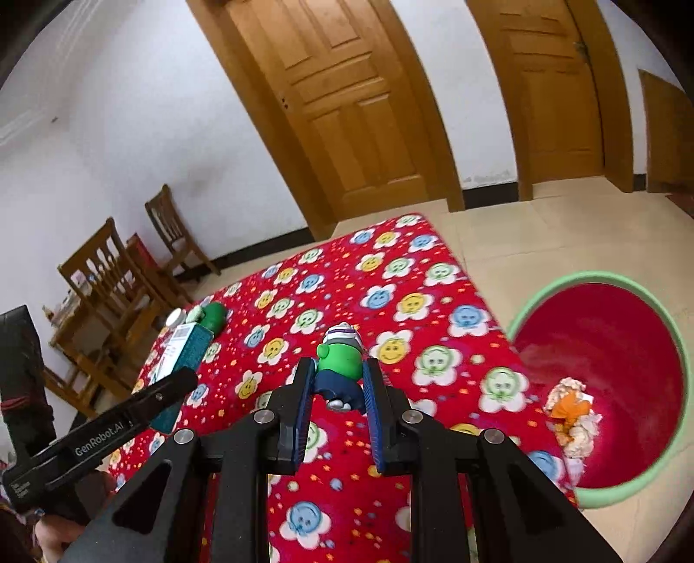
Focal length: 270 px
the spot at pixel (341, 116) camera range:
1.34 meters.
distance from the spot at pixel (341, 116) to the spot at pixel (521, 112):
1.03 meters.
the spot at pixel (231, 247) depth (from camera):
2.00 meters.
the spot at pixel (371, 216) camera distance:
1.74 meters.
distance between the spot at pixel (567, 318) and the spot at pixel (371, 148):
1.53 meters.
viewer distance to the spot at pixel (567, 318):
0.24 meters.
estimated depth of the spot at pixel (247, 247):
1.96 meters.
